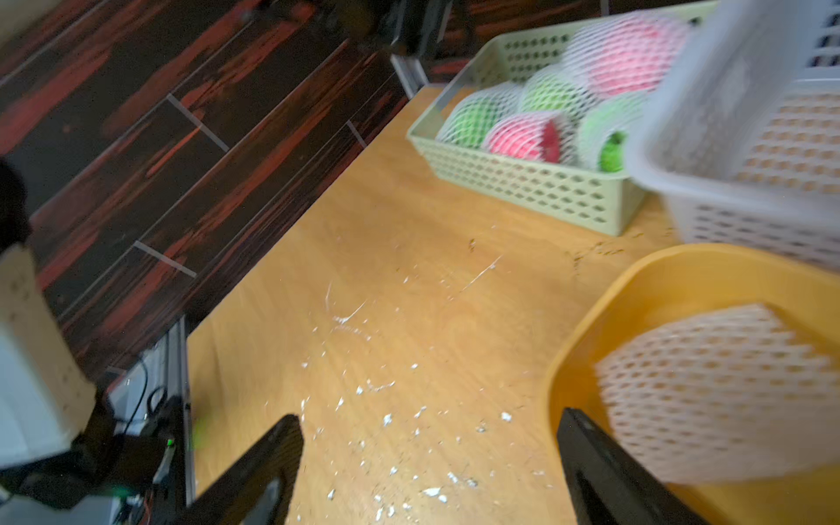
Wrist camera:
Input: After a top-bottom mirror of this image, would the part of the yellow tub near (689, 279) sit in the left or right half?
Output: right
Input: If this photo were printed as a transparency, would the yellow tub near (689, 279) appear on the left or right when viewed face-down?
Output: left
